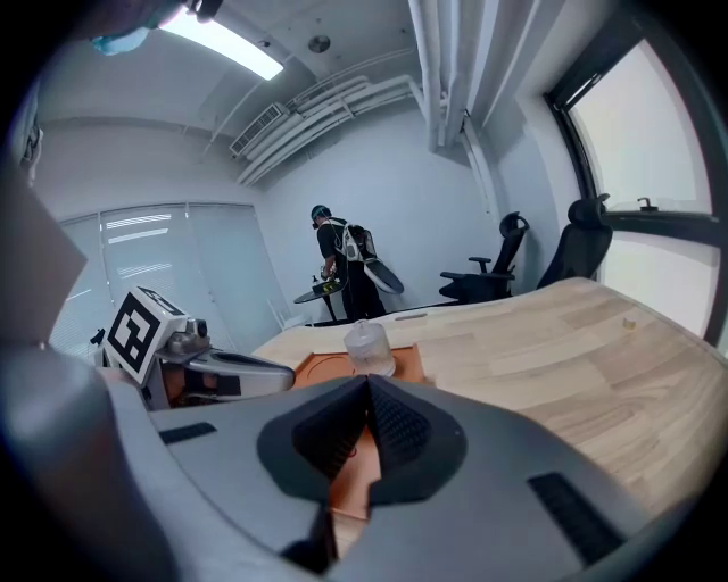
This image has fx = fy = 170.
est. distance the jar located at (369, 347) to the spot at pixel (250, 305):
2473 millimetres.
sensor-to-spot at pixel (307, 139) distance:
1741 millimetres.
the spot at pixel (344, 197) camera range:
2068 millimetres.
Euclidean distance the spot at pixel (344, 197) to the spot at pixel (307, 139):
944 millimetres.
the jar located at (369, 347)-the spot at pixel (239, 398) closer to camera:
The spot at pixel (239, 398).
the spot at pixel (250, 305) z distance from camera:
2116 millimetres.
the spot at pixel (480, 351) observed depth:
318 millimetres.
